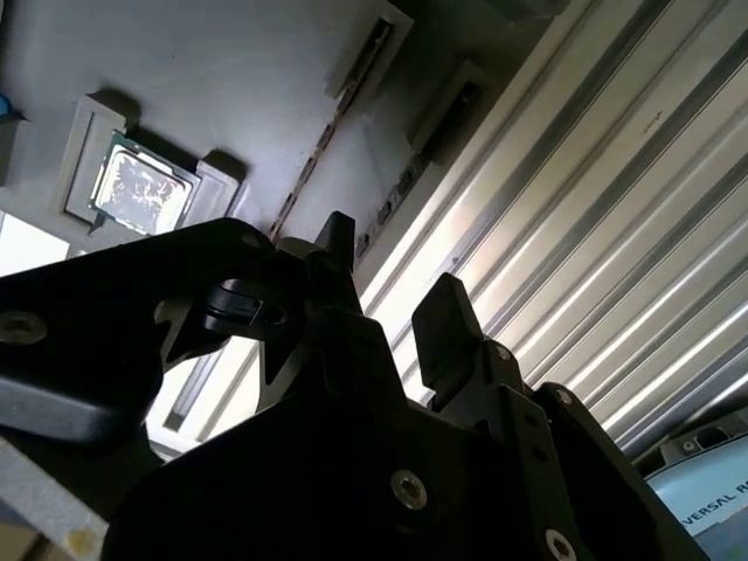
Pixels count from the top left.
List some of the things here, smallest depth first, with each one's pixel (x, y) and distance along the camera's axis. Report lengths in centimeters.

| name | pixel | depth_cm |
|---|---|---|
| gray fixture plate | [247, 80] | 17.8 |
| silver CPU chip | [142, 193] | 18.8 |

